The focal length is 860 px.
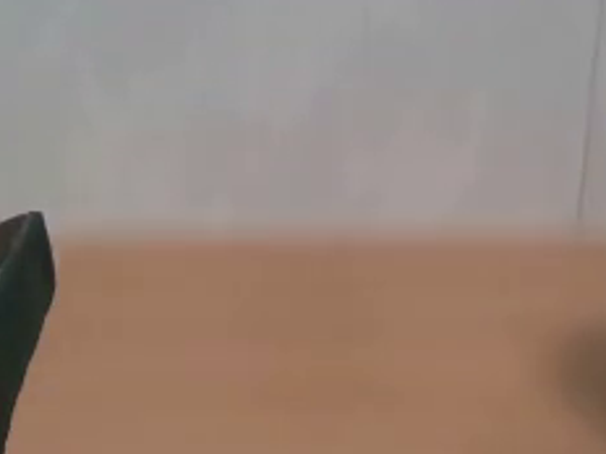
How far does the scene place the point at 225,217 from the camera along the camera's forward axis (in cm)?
98.0

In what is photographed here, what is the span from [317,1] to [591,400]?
19.53 inches

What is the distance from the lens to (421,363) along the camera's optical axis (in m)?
0.68

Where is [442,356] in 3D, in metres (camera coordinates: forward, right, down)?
(0.690, 0.115, 0.105)

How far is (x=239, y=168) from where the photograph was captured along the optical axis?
983mm

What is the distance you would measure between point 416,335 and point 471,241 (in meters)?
0.21

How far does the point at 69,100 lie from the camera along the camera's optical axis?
3.141ft

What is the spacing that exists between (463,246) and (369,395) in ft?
0.95

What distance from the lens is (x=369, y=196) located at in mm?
991

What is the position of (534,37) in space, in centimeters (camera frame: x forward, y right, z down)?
(90.5, 24.4, -19.9)

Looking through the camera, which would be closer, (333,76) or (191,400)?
(191,400)

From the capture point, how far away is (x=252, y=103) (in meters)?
0.95

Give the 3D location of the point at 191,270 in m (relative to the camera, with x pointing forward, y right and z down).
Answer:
(0.844, -0.109, 0.043)

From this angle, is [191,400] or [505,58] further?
[505,58]

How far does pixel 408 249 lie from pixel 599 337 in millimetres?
231

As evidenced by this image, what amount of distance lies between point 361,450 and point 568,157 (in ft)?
1.69

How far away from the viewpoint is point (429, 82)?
36.60 inches

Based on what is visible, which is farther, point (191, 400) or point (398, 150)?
point (398, 150)

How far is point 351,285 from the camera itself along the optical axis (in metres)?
0.81

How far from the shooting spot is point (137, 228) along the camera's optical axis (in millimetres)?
948

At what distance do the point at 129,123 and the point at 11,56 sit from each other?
144 millimetres
